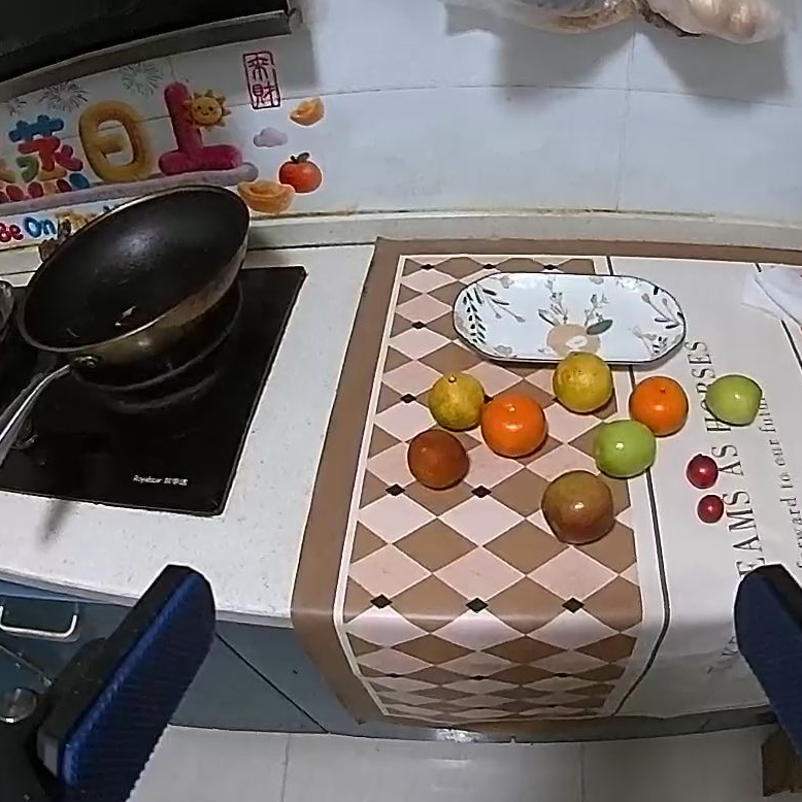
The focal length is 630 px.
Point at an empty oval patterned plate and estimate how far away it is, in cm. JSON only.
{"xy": [568, 316], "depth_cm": 76.6}
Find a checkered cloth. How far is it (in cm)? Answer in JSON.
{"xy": [468, 593], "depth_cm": 53.2}
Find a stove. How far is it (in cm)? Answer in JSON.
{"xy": [88, 406], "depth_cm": 69.1}
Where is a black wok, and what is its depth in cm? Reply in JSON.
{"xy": [138, 266], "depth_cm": 75.4}
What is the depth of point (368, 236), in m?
0.893
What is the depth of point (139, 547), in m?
0.563
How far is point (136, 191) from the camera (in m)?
0.842
